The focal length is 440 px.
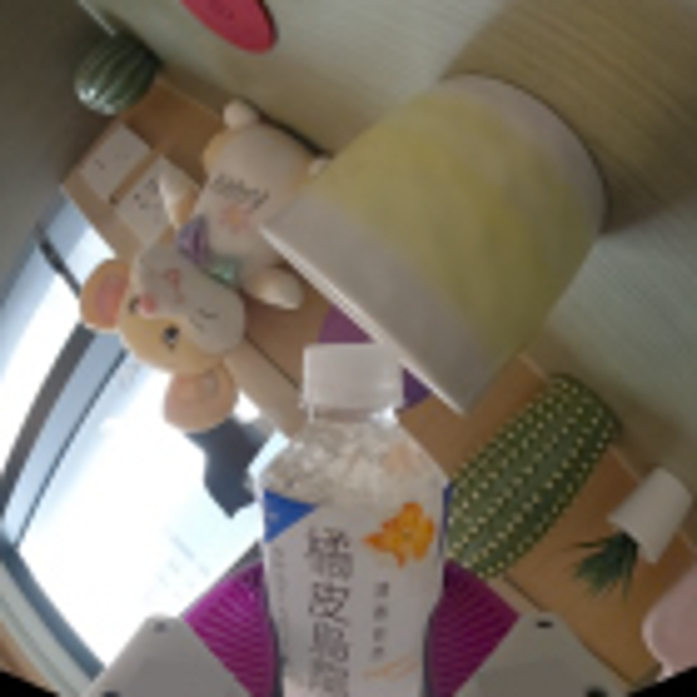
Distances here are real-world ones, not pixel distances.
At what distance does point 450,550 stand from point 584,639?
0.801 ft

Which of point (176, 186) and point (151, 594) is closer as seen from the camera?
point (176, 186)

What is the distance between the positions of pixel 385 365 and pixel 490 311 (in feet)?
0.103

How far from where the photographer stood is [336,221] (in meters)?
0.107

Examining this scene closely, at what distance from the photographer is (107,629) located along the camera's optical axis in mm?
1093

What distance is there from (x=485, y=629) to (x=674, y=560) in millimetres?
420

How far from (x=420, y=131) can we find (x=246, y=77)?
228 millimetres

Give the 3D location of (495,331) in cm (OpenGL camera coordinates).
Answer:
(4.0, 0.5, -11.3)

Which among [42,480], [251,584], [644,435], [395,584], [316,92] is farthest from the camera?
[42,480]

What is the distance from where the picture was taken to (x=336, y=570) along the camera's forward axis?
9.1cm

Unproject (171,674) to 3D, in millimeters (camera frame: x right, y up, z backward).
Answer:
(-37, -67, -65)

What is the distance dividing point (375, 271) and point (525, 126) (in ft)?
0.207

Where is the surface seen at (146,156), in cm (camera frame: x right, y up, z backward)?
(-24.2, 23.7, -45.0)

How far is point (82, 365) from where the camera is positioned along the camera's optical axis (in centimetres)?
106.1

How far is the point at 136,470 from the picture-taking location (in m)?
1.134

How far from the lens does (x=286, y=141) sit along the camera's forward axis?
31.1cm

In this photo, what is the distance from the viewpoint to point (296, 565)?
0.095 metres

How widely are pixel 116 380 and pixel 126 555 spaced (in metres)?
0.543

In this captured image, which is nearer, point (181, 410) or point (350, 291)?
point (350, 291)

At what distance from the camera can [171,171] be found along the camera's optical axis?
33.3 centimetres

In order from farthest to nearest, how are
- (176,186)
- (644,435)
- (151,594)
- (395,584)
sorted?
(151,594) → (176,186) → (644,435) → (395,584)

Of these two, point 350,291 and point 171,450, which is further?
point 171,450

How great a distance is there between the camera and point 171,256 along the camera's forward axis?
0.328 meters
